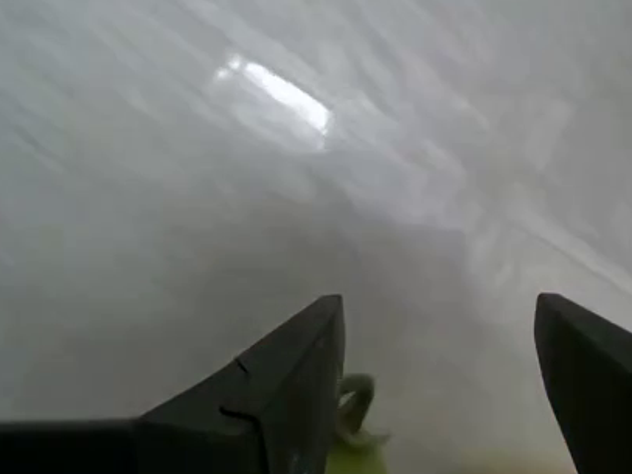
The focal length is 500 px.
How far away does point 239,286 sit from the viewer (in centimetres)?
14.8

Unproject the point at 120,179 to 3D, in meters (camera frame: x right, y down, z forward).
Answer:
(-0.052, -0.016, 0.146)

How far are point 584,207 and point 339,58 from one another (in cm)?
8.8

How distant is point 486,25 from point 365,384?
0.113m

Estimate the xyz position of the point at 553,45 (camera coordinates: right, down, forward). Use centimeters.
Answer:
(7.3, -5.9, 14.5)

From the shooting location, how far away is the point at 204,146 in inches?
5.73

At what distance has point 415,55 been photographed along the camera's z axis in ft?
0.475

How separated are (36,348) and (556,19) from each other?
17.7 centimetres

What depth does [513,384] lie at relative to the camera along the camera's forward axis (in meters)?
0.152

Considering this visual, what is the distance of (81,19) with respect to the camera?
0.469ft

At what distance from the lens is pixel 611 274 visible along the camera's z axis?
150 mm

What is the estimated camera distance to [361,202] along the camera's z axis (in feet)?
0.483

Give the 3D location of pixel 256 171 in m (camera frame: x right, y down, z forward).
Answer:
(-0.016, -0.018, 0.146)

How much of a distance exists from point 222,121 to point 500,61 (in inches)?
3.29

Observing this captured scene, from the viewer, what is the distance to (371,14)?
0.472ft

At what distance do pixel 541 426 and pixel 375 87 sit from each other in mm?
118

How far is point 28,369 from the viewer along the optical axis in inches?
5.85

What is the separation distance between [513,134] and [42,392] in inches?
6.00
